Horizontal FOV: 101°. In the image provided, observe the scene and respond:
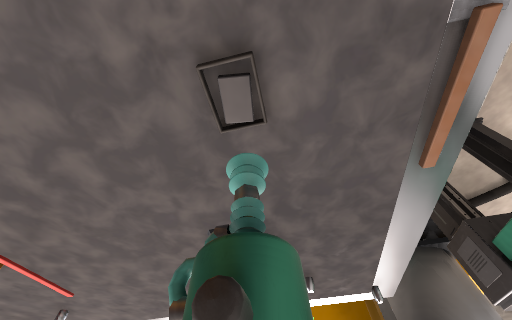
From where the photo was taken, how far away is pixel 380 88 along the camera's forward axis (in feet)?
0.79

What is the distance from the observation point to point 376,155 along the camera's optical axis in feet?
0.99

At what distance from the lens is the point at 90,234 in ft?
1.28

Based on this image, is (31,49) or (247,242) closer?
(247,242)

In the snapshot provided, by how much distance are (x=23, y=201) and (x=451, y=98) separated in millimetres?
614

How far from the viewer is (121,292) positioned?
54.7cm

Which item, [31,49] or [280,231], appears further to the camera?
[280,231]

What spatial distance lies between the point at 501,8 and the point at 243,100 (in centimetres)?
25.1

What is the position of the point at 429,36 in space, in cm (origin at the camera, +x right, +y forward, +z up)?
(17.3, 21.1, 12.3)

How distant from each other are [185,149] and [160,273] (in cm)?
37.0

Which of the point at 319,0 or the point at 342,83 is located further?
the point at 342,83

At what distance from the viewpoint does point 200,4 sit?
189mm

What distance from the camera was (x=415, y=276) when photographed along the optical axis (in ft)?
3.71

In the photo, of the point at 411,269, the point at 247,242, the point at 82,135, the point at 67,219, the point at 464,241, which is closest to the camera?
the point at 247,242

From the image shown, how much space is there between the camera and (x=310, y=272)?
1.691 feet

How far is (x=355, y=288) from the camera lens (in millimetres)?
583

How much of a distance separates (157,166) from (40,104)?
0.461 feet

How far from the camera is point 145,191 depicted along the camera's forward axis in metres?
0.33

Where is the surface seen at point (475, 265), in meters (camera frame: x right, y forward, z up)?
(0.611, 0.589, -0.294)

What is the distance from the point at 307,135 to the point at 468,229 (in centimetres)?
65.2

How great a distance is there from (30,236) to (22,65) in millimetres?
343

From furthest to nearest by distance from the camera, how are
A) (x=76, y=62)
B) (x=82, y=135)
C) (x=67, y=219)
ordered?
(x=67, y=219) > (x=82, y=135) > (x=76, y=62)

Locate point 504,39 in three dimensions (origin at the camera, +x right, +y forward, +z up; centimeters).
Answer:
(26.2, 22.3, 12.7)
